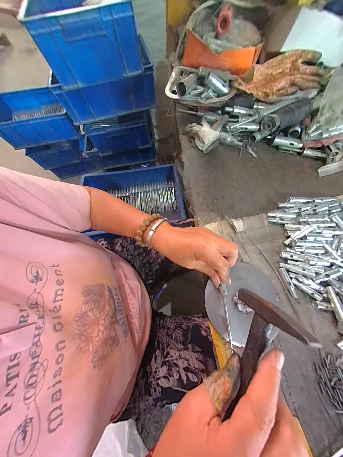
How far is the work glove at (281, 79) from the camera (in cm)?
35.3
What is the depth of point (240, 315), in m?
0.24
